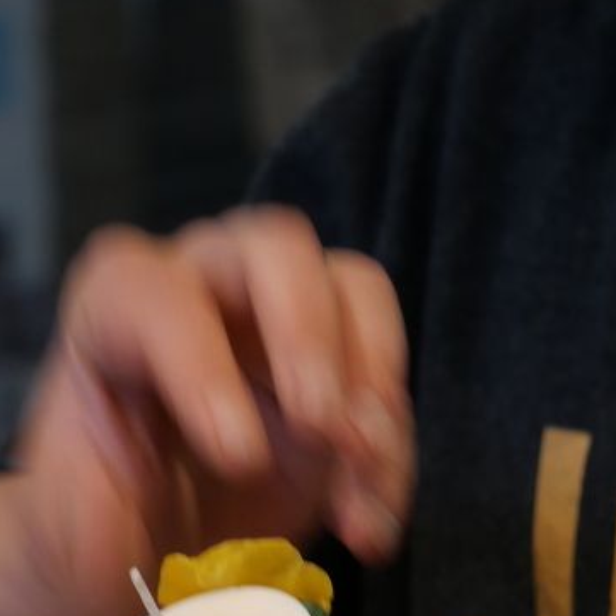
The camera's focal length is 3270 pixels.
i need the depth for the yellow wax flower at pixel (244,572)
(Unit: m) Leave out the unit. 0.712
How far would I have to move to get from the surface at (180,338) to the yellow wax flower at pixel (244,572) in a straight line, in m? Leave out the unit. 0.057
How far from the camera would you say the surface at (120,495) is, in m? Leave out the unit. 0.775
